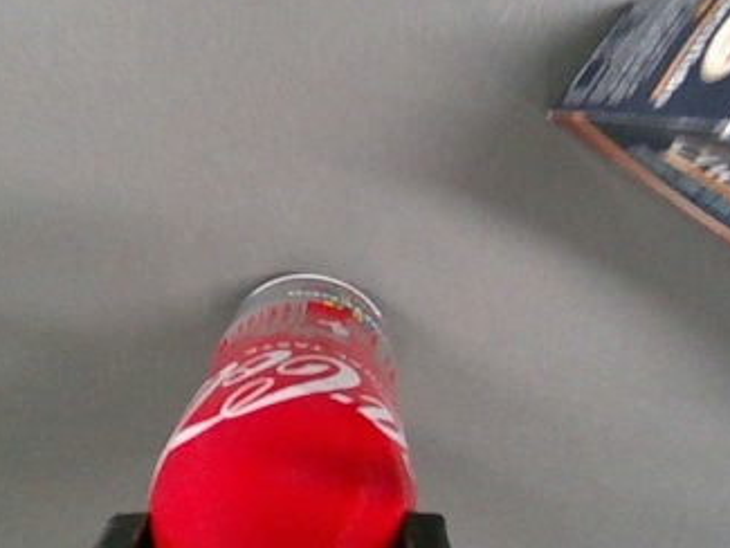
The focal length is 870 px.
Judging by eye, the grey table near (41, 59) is 26 cm from the camera.
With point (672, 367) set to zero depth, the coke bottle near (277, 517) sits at -16 cm.
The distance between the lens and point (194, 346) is 28 cm.
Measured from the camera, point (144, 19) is 26 cm away.
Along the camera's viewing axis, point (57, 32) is 26 cm out.
